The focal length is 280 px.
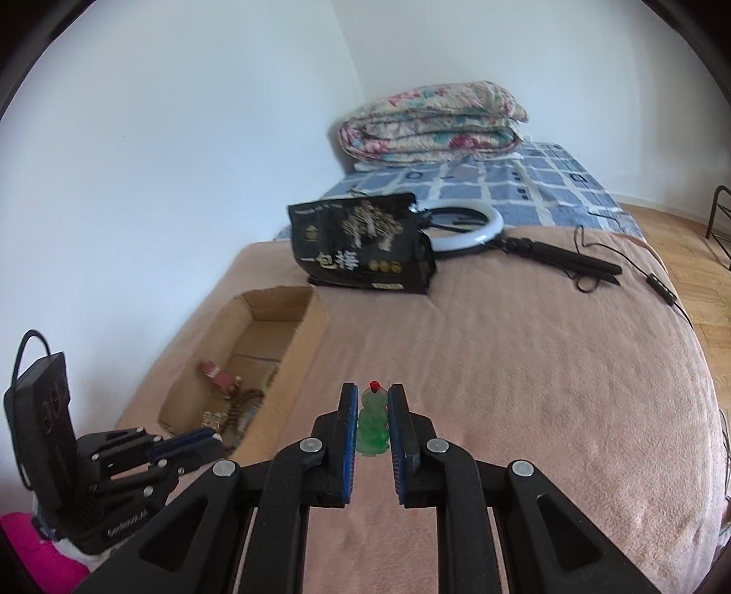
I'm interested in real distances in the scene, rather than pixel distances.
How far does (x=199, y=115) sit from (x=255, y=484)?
808 mm

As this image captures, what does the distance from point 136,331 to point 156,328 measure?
0.053 metres

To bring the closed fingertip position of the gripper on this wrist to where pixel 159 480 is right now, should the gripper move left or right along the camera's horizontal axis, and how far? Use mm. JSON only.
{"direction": "left", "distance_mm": 130}

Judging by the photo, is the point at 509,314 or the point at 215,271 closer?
the point at 509,314

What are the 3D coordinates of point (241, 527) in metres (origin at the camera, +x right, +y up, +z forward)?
(-0.032, -0.054, 0.052)

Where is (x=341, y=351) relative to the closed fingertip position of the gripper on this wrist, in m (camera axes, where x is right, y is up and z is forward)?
(-0.035, -0.009, 0.243)

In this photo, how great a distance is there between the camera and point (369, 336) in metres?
0.377

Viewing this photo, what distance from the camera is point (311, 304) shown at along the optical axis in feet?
1.174

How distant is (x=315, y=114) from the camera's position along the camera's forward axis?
0.891m

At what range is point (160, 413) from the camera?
0.287 meters

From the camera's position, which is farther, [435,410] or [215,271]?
[215,271]

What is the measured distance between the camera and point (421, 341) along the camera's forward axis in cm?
34.8

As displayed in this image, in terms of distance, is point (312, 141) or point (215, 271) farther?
point (312, 141)

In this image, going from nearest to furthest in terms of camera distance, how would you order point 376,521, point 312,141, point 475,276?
point 376,521, point 475,276, point 312,141

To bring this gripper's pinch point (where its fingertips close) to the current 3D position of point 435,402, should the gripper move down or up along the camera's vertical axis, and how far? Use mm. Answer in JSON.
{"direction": "down", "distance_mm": 53}

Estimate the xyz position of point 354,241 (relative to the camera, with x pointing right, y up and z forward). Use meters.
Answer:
(-0.018, 0.116, 0.418)

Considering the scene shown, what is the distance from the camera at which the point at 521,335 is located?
1.014ft

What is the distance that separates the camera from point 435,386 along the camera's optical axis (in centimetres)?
29.7

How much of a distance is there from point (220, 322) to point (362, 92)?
57.94 inches

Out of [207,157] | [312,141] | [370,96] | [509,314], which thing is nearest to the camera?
[509,314]

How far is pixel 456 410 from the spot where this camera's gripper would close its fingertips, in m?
0.176

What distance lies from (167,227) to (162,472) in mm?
574

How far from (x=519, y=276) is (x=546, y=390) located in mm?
200

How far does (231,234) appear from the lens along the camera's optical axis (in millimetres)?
665

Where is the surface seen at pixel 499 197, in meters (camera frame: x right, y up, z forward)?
(0.343, 0.310, 0.624)

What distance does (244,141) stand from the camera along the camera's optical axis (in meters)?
0.636

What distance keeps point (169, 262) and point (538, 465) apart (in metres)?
0.729
